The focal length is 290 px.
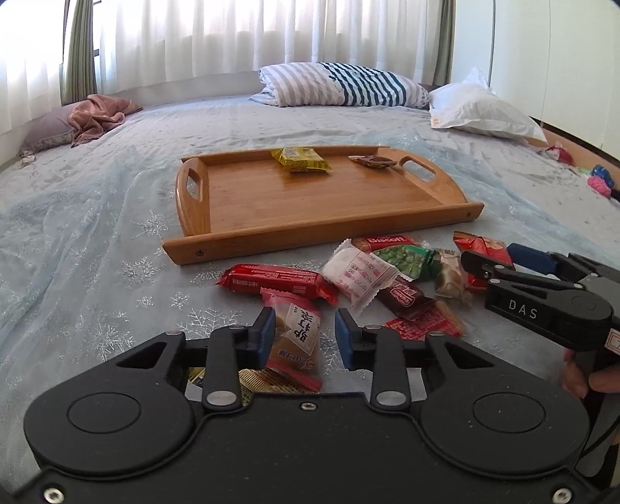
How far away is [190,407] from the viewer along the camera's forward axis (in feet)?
0.18

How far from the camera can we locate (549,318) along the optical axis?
11.7cm

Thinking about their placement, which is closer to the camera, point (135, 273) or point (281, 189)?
point (135, 273)

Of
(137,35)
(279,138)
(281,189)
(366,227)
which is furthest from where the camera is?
(137,35)

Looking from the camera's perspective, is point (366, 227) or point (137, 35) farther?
point (137, 35)

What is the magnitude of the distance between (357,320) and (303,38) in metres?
1.74

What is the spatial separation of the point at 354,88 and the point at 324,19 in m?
0.61

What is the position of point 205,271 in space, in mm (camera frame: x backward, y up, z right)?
(-239, -24, -89)

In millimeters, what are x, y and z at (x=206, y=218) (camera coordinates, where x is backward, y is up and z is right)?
(-293, 27, -108)

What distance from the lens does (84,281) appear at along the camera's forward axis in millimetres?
200

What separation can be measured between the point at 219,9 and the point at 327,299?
175.7 cm

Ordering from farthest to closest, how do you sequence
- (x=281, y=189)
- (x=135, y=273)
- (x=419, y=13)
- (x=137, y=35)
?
(x=419, y=13)
(x=137, y=35)
(x=281, y=189)
(x=135, y=273)

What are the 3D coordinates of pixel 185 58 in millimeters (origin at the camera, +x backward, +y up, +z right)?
(-1289, 1053, -699)

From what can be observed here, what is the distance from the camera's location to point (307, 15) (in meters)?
1.31

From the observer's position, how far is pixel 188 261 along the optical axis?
24.3cm

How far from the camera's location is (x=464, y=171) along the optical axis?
1.589 feet

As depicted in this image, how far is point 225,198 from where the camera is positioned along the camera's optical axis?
0.34 meters

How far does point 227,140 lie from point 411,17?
68.86 inches

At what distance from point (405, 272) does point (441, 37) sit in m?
2.11

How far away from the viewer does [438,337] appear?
0.300ft

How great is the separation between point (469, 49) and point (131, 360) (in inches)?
79.38

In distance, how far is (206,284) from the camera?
0.23 metres
